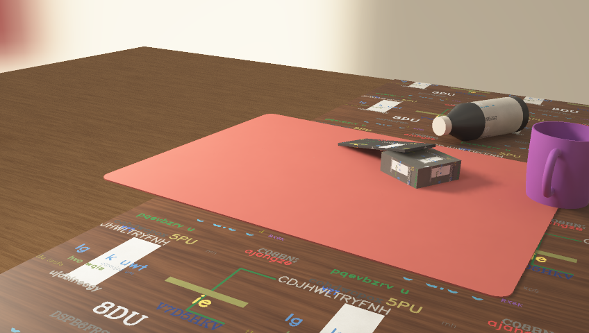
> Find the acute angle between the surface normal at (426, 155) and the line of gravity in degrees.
0 degrees
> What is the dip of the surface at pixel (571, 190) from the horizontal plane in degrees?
85 degrees
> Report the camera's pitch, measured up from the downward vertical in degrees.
70 degrees
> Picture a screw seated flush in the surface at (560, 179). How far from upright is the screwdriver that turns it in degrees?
87 degrees
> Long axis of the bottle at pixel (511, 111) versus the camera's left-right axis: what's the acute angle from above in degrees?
31 degrees
